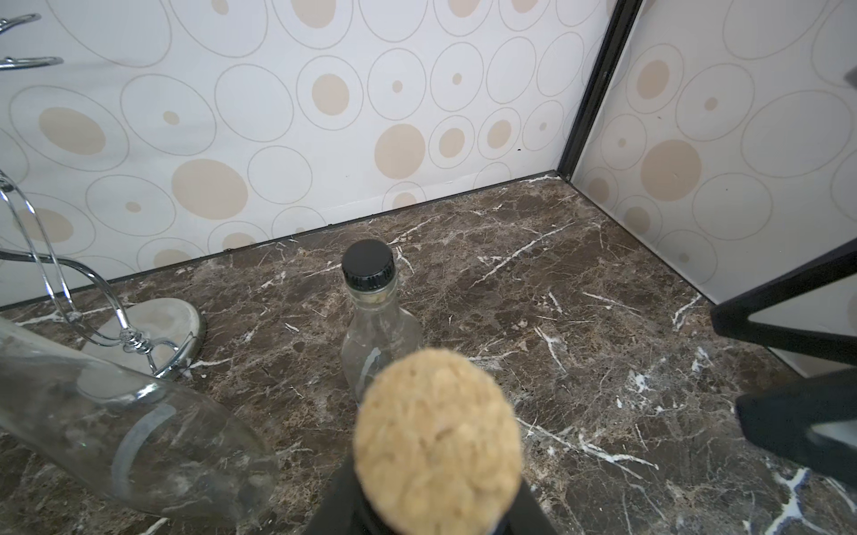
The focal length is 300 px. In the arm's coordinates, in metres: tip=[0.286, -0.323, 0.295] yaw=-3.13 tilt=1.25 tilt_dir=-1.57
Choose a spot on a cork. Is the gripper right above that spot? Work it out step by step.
Cork: pixel (435, 435)
Spot straight below the gripper: (425, 435)
Error right in the image ≈ 0.000 m
Error up in the image ≈ -0.014 m
Image right, in the arm's axes = (cos(yaw), sin(yaw)) = (cos(-3.13), sin(-3.13)) = (-1.000, -0.012)
Image up, in the arm's axes = (-sin(yaw), cos(yaw)) = (0.012, -1.000)
Move = error right × image right + error up × image up = 0.000 × (-1.000, -0.012) + (-0.014) × (0.012, -1.000) = (0.000, 0.014) m
New position = tip + move = (0.286, -0.323) + (0.000, 0.014) = (0.286, -0.309) m
Length of the move = √(0.000² + 0.014²) = 0.014 m
Lined up (within 0.02 m)? 0.014 < 0.02, so yes
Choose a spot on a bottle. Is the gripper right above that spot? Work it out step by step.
Bottle: pixel (385, 331)
Spot straight below the gripper: (425, 435)
Error right in the image ≈ -0.023 m
Error up in the image ≈ 0.078 m
Image right, in the arm's axes = (cos(yaw), sin(yaw)) = (cos(-3.13), sin(-3.13)) = (-1.000, -0.012)
Image up, in the arm's axes = (-sin(yaw), cos(yaw)) = (0.012, -1.000)
Move = error right × image right + error up × image up = -0.023 × (-1.000, -0.012) + 0.078 × (0.012, -1.000) = (0.024, -0.078) m
New position = tip + move = (0.286, -0.323) + (0.024, -0.078) = (0.310, -0.401) m
Length of the move = √(0.024² + (-0.078)²) = 0.082 m
Lined up (within 0.02 m)? 0.082 ≥ 0.02, so no
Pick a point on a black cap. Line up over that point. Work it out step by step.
Black cap: pixel (367, 259)
Spot straight below the gripper: (425, 435)
Error right in the image ≈ -0.031 m
Error up in the image ≈ 0.086 m
Image right, in the arm's axes = (cos(yaw), sin(yaw)) = (cos(-3.13), sin(-3.13)) = (-1.000, -0.012)
Image up, in the arm's axes = (-sin(yaw), cos(yaw)) = (0.012, -1.000)
Move = error right × image right + error up × image up = -0.031 × (-1.000, -0.012) + 0.086 × (0.012, -1.000) = (0.032, -0.086) m
New position = tip + move = (0.286, -0.323) + (0.032, -0.086) = (0.318, -0.409) m
Length of the move = √(0.032² + (-0.086)²) = 0.092 m
Lined up before the move (within 0.02 m)? 0.092 ≥ 0.02, so no
